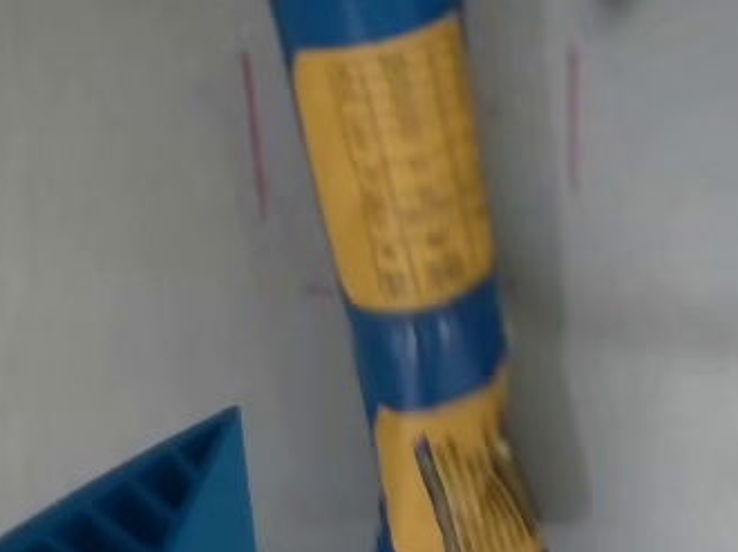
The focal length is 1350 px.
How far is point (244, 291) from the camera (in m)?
0.293
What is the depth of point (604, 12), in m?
0.269
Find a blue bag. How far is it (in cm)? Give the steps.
Location: (410, 255)
Opposite edges: (335, 265), (492, 237)
Span in the image = √((492 − 335)² + (265 − 237)²) = 159 px
Actual span ≈ 3.1 cm
Depth = focal length × actual span / span in the image = 1350 × 3.1 / 159 = 26.3 cm
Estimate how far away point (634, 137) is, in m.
0.280
